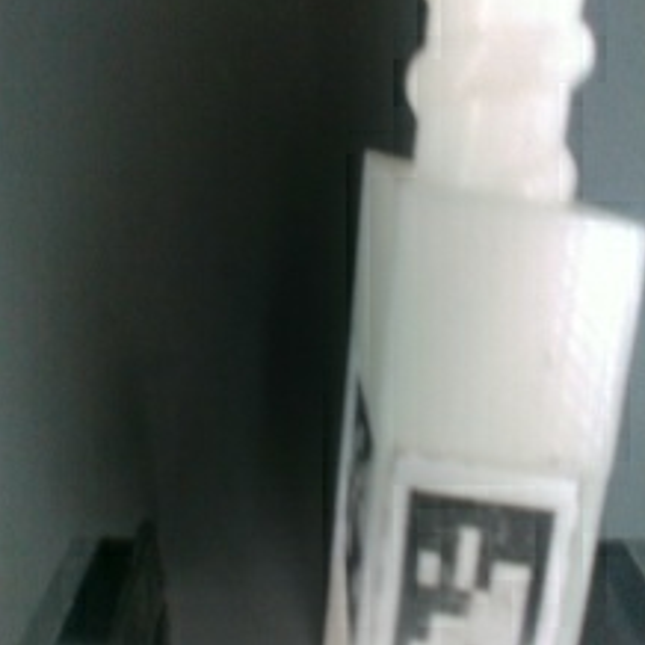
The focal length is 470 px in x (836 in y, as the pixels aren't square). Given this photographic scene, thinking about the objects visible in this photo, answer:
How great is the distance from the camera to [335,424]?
9.0 centimetres

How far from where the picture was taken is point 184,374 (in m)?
0.087

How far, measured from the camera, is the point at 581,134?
0.276ft

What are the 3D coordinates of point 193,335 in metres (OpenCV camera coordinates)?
(-0.024, 0.001, 0.086)

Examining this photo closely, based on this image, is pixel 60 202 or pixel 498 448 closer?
pixel 498 448

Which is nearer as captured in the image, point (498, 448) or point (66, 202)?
point (498, 448)

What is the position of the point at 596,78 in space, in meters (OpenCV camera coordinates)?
(0.049, -0.024, 0.083)

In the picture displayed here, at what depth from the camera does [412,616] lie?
0.202 feet

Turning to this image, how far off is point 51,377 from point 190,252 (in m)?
0.028

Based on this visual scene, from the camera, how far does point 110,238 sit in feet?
0.270

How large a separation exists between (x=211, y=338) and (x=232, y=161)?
0.019 meters

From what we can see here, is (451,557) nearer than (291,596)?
Yes

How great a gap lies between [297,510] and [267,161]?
38mm

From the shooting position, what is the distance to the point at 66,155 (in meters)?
0.080

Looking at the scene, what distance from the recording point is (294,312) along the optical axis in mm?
86

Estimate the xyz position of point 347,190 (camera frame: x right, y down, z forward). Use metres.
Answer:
(0.005, -0.013, 0.083)

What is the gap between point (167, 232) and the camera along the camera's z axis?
0.271 ft

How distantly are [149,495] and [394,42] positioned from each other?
0.214ft

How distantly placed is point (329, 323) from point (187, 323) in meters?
0.026

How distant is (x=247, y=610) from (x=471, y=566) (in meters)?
0.049

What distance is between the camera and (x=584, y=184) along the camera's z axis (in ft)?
0.281
